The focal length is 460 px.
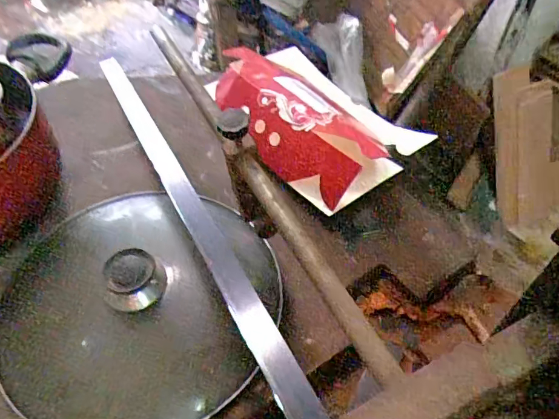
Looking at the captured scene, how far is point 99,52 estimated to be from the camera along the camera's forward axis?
251.5 centimetres

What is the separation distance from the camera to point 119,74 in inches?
26.01

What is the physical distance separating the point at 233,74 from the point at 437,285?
0.34 meters

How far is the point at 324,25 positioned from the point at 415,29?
0.834ft

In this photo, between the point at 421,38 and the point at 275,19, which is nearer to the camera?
the point at 421,38

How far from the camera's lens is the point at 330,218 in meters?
0.49

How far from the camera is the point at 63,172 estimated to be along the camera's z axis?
21.17 inches

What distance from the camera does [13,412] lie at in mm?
359

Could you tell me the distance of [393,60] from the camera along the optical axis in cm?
124.3

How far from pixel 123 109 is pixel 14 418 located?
1.236ft

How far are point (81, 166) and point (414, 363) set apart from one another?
0.43 m

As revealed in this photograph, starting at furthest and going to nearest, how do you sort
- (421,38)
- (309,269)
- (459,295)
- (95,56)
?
(95,56), (421,38), (459,295), (309,269)

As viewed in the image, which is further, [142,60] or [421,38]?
[142,60]

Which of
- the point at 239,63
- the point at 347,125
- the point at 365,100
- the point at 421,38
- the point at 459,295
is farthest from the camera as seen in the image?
the point at 365,100

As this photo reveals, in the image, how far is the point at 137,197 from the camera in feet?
1.68

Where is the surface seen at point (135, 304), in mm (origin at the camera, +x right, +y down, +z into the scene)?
(-126, 83, 404)

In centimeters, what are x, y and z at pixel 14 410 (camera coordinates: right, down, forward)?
(-20.7, 15.7, 36.0)

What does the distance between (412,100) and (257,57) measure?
2.822 ft

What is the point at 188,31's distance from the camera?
2683 mm

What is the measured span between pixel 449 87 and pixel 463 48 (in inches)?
7.00

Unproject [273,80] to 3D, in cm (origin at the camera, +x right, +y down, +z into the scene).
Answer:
(-0.7, -15.5, 55.7)

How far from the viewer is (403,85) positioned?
1289 millimetres

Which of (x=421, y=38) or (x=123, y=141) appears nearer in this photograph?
(x=123, y=141)
